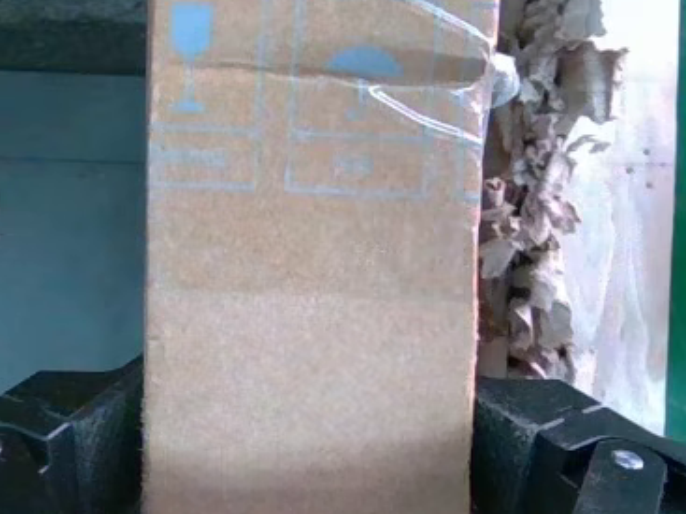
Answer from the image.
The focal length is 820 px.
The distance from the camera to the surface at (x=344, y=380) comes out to 12.5 cm.
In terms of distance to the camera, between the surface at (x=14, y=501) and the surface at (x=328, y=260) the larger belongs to the surface at (x=328, y=260).
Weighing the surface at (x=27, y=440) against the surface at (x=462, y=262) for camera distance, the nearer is the surface at (x=27, y=440).
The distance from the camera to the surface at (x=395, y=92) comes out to 12.5 cm.
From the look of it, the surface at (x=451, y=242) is 12.8 cm from the camera.
